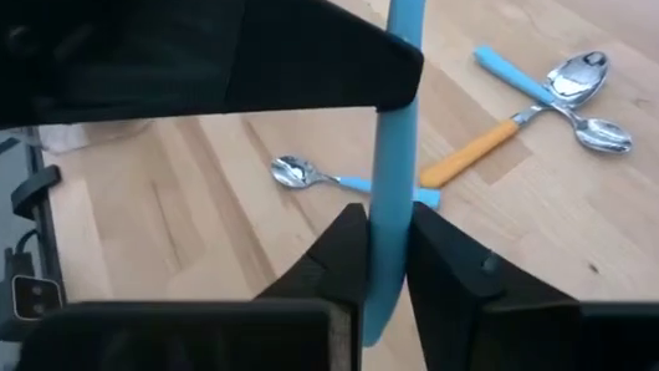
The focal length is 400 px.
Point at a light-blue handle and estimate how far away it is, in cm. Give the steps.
Position in the image: (494, 64)
Opposite edges: (475, 49), (550, 103)
Size in the image = √((550 − 475)² + (103 − 49)²) = 92 px
Real size ≈ 8.7 cm
Distance = focal length × real size ÷ size in the image = 400 × 8.7 ÷ 92 = 37.8 cm
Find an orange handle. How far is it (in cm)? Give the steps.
Position in the image: (435, 176)
Opposite edges: (421, 185), (517, 126)
Size in the image = √((517 − 421)² + (185 − 126)²) = 113 px
Real size ≈ 9.8 cm
Distance = focal length × real size ÷ size in the image = 400 × 9.8 ÷ 113 = 34.7 cm
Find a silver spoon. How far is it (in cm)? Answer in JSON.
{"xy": [602, 136], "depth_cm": 31.6}
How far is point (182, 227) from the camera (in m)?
0.382
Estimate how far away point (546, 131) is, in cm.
34.2
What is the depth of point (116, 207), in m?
0.414
